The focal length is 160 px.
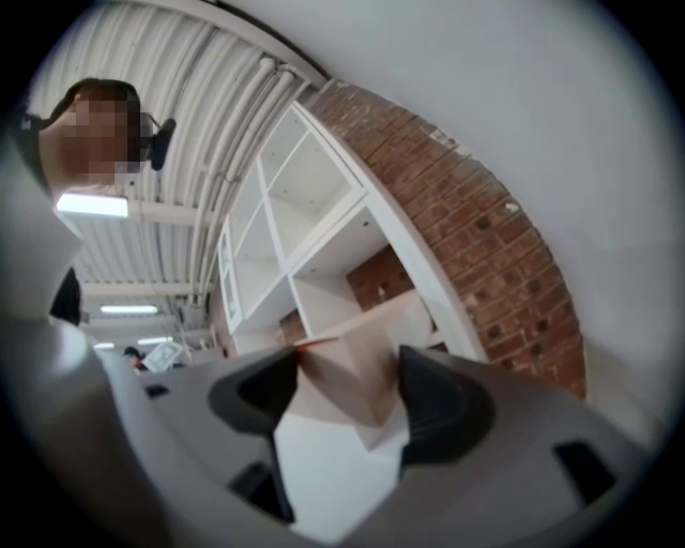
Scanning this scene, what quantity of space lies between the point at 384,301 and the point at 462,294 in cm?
25.8

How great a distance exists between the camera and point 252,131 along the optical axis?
33.81 inches

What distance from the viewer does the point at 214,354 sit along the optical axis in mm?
2057

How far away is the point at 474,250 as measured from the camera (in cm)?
39.3

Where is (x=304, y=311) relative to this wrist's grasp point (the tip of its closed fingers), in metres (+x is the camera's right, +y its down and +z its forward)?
(-0.088, 0.045, 0.255)

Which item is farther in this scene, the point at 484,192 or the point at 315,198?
the point at 315,198

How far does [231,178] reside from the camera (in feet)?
3.621

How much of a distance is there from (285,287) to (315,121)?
1.653 ft

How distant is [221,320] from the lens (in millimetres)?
2198

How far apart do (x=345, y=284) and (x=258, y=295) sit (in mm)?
461

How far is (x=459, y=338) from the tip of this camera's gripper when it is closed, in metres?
0.167

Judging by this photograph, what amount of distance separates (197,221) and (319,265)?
1758mm

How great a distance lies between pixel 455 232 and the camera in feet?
1.400

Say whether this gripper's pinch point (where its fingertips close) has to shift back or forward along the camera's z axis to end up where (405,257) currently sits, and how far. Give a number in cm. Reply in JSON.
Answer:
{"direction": "forward", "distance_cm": 11.3}

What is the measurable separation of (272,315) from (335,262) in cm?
49.5

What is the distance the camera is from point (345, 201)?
11.32 inches

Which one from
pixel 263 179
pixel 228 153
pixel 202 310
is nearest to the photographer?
pixel 263 179

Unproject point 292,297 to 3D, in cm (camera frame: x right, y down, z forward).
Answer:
(-20.3, 10.4, 59.9)

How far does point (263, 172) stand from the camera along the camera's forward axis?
547 mm

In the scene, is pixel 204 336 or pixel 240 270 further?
pixel 204 336

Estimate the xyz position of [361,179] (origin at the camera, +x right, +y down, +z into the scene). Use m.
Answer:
(0.028, -0.163, 0.267)

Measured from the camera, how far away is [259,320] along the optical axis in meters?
0.720

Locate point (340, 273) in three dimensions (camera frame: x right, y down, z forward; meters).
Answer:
(-0.015, 0.012, 0.532)

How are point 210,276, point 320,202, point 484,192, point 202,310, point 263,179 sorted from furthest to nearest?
point 202,310 → point 210,276 → point 320,202 → point 263,179 → point 484,192

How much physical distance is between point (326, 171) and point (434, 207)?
1.269 feet

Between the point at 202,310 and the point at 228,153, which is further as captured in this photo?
the point at 202,310

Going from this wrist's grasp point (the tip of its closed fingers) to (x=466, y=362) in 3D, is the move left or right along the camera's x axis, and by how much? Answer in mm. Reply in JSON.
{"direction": "right", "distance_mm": 61}
